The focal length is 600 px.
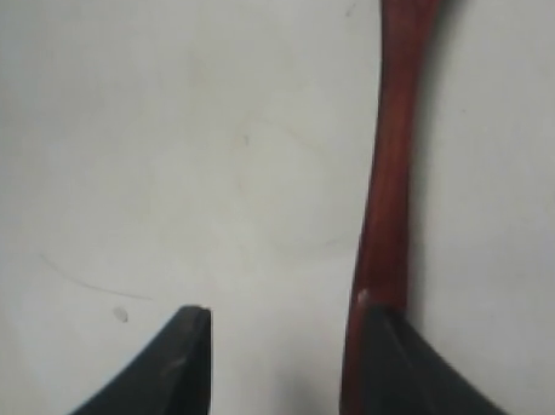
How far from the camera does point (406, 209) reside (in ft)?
0.441

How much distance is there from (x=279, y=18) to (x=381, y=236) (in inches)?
2.16

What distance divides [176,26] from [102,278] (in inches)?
2.89

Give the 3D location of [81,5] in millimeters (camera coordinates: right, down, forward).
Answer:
(-48, -50, 148)

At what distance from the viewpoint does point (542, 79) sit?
12.4 cm

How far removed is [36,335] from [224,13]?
112mm

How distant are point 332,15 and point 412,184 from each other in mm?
43

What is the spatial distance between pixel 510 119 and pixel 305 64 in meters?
0.047

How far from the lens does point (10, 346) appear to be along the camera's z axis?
187mm

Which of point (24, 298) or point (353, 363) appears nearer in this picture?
point (353, 363)

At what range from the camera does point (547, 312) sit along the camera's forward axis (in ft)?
0.449

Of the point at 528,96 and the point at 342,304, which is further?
the point at 342,304

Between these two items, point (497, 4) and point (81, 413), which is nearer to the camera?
point (81, 413)

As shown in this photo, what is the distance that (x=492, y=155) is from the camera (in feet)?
0.429

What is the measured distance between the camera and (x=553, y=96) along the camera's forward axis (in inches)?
4.88

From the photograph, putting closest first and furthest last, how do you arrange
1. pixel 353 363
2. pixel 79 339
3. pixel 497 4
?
pixel 497 4
pixel 353 363
pixel 79 339

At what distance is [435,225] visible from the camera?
13.9 centimetres

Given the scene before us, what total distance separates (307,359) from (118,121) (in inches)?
3.12

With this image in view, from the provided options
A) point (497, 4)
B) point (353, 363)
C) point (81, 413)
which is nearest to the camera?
point (81, 413)

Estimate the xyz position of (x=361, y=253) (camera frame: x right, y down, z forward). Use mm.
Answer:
(20, 11, 140)

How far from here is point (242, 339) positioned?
0.533 ft

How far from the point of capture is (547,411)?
0.143 metres

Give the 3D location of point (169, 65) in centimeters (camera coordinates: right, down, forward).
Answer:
(-2.7, -3.5, 14.6)
